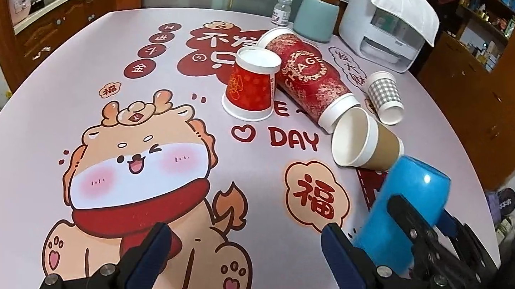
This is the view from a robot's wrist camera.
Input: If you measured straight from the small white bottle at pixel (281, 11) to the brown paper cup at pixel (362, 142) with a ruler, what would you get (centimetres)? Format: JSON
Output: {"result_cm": 50.5}
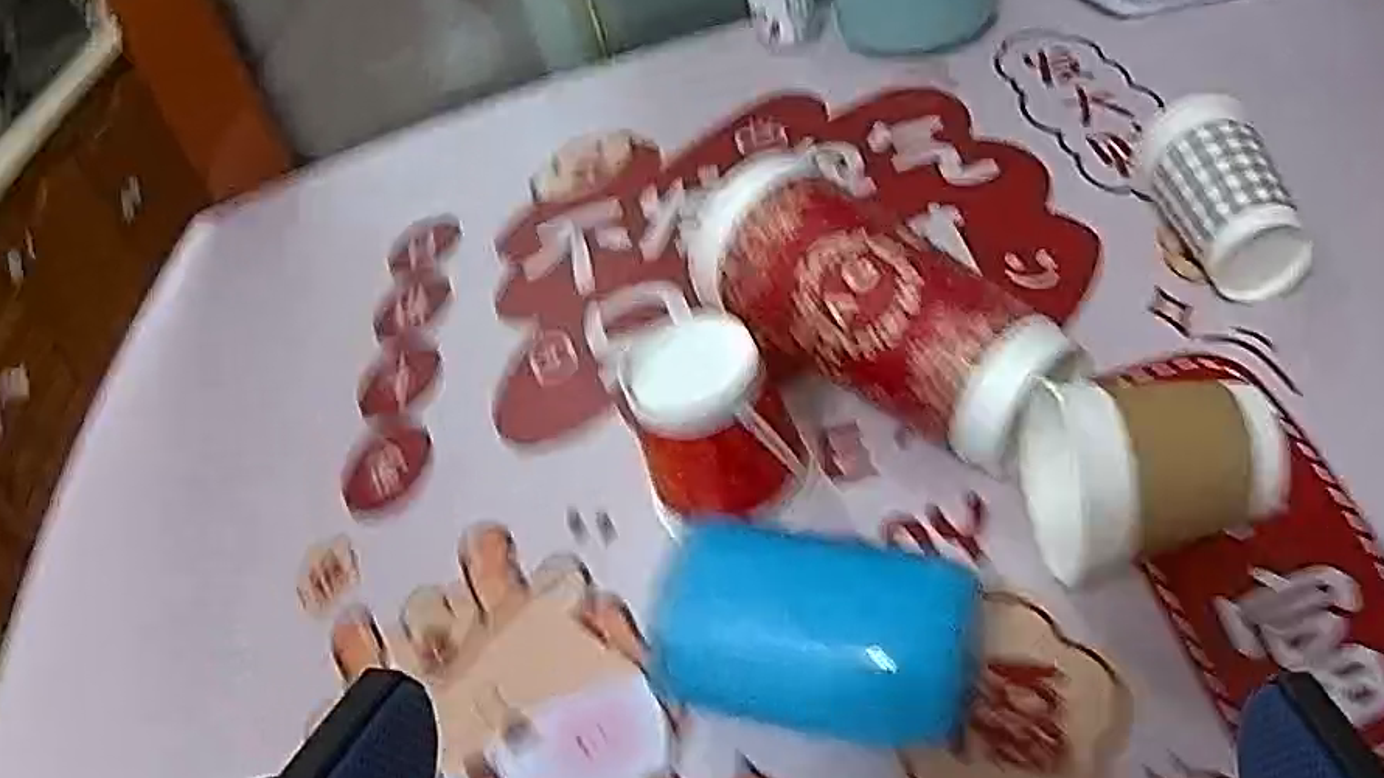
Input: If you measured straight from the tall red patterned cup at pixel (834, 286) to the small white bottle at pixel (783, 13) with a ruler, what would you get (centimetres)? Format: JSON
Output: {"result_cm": 38.1}
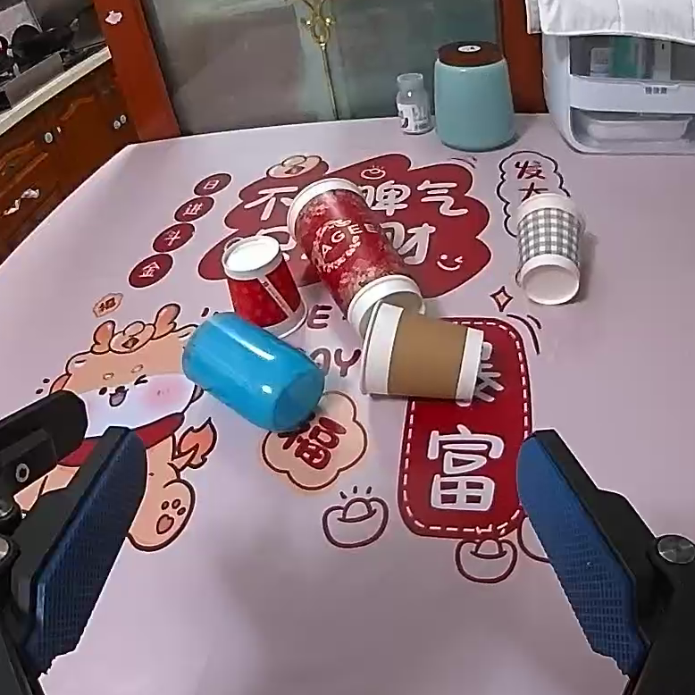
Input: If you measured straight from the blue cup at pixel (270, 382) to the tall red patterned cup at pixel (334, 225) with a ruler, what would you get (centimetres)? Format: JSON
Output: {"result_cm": 17.1}
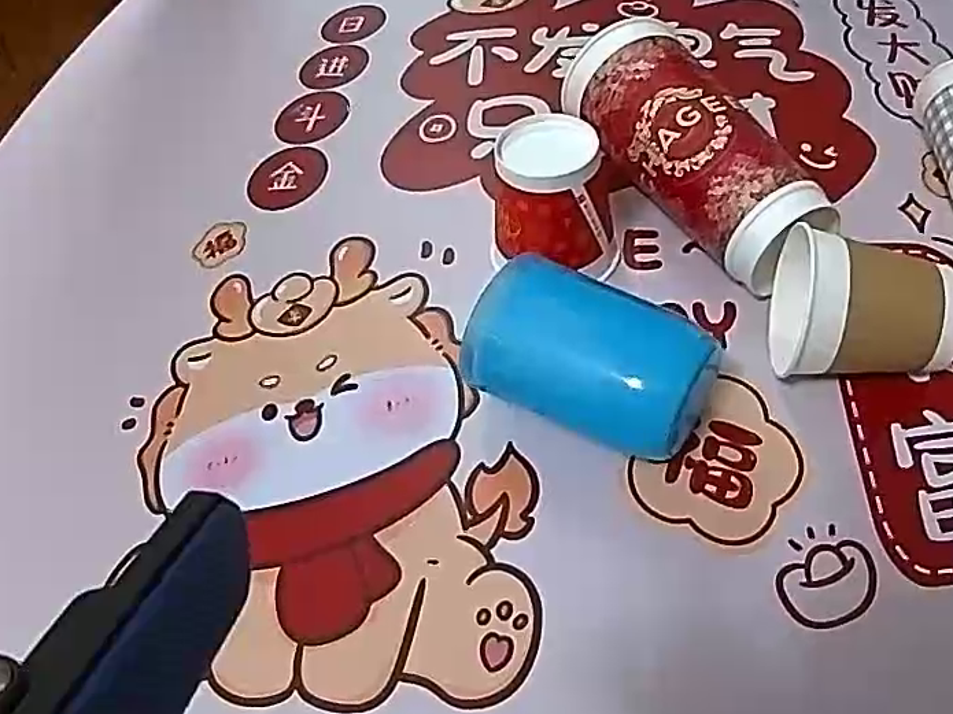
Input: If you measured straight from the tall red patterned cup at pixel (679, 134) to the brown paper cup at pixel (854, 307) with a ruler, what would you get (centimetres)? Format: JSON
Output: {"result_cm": 13.7}
